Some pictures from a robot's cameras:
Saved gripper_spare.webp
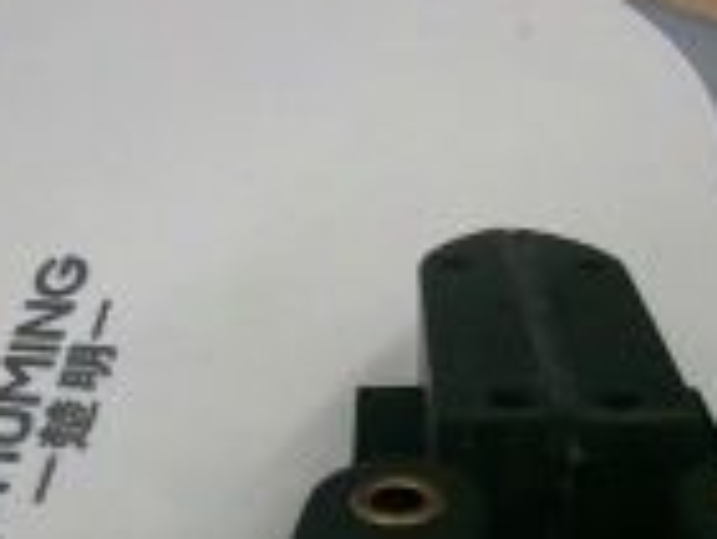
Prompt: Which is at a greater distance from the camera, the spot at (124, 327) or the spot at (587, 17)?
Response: Looking at the spot at (124, 327) and the spot at (587, 17), the one further back is the spot at (587, 17).

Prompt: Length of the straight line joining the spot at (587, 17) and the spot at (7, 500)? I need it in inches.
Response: The spot at (587, 17) and the spot at (7, 500) sit about 4 in from each other.

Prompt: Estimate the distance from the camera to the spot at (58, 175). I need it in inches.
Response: In this image, the depth of the spot at (58, 175) is roughly 6 in.

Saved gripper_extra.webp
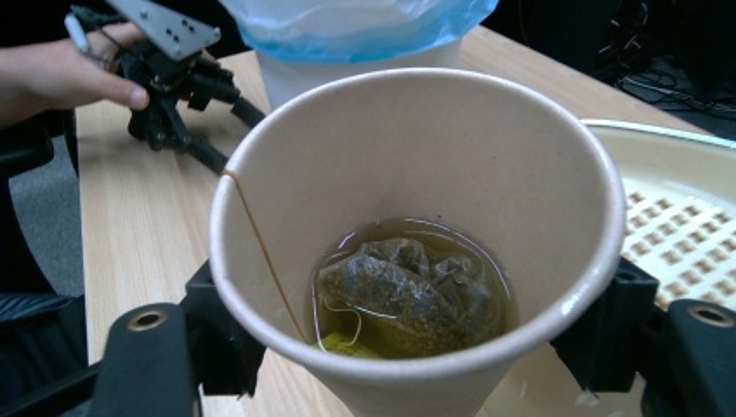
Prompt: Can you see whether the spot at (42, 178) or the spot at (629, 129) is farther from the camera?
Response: Between the spot at (42, 178) and the spot at (629, 129), the more distant from the lens is the spot at (42, 178).

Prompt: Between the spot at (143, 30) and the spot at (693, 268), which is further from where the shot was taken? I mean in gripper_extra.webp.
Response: Comparing the spot at (143, 30) and the spot at (693, 268), the more distant object is the spot at (143, 30).

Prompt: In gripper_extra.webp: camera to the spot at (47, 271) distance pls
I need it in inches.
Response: From the lens, the spot at (47, 271) is about 43 in away.

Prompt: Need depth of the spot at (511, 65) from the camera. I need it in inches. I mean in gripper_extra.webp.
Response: In camera coordinates, the spot at (511, 65) has a depth of 21 in.

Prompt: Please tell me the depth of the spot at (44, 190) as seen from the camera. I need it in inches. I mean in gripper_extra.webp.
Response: The distance from the camera to the spot at (44, 190) is 53 in.

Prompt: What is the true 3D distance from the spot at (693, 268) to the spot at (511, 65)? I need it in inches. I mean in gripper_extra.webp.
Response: The real-world distance between the spot at (693, 268) and the spot at (511, 65) is approximately 17 in.

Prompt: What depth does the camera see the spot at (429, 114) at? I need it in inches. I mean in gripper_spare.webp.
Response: The depth at the spot at (429, 114) is 6 in.

